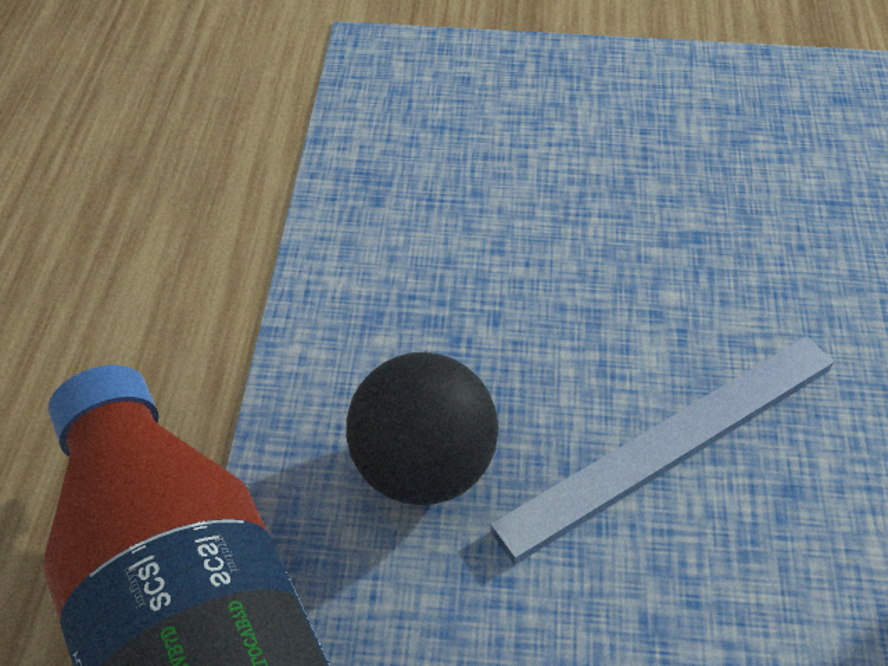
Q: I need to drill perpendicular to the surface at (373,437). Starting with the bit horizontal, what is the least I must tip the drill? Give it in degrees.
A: 39 degrees
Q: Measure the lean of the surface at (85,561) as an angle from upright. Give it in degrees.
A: 58 degrees
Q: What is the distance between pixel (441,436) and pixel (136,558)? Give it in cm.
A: 9.0 cm
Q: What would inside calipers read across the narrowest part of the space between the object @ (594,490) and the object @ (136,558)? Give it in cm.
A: 6.7 cm
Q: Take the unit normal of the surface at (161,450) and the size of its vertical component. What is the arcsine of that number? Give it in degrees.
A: 51 degrees
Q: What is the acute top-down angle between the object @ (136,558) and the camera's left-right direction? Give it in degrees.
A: 62 degrees
